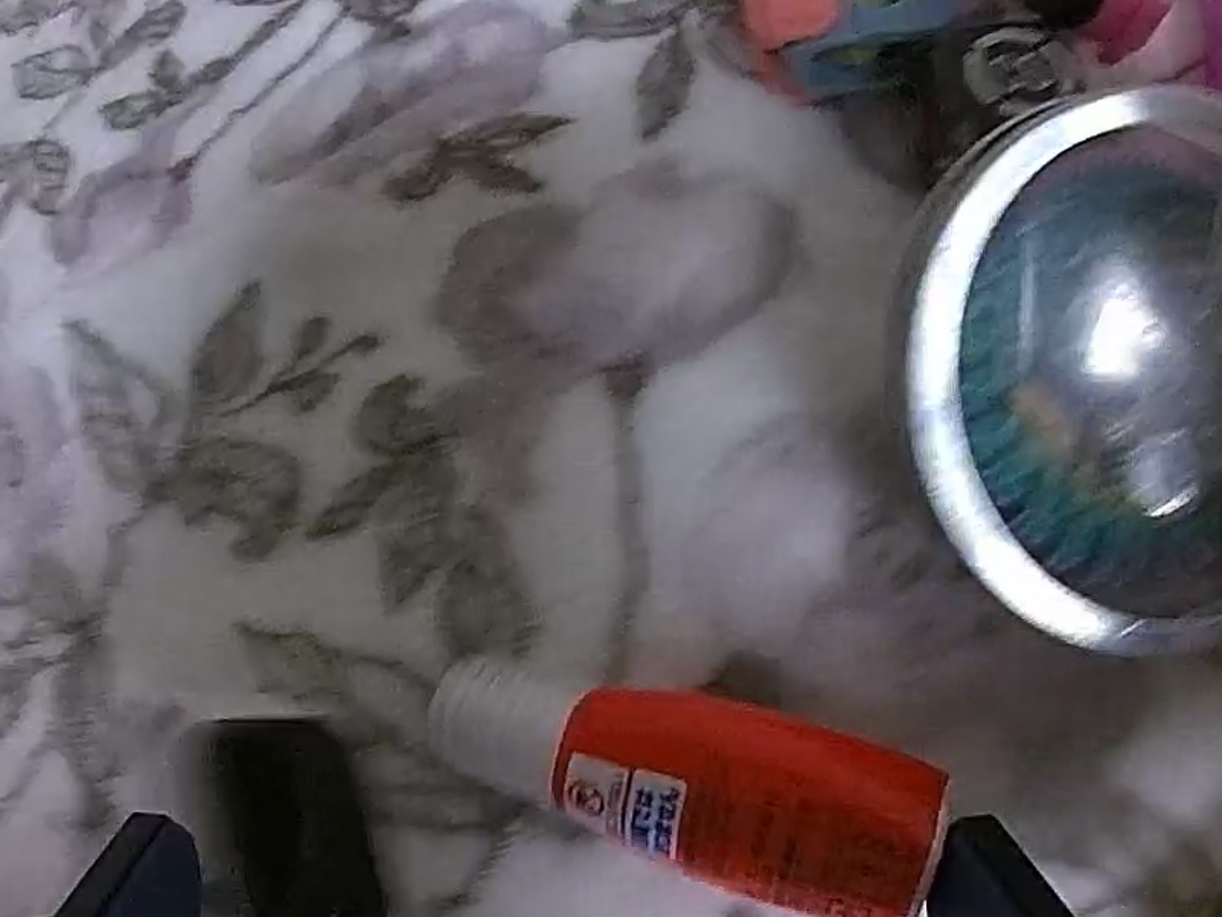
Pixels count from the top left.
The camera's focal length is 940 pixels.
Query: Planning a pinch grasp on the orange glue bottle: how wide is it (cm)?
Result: 2.2
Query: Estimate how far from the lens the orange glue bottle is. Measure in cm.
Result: 10.9
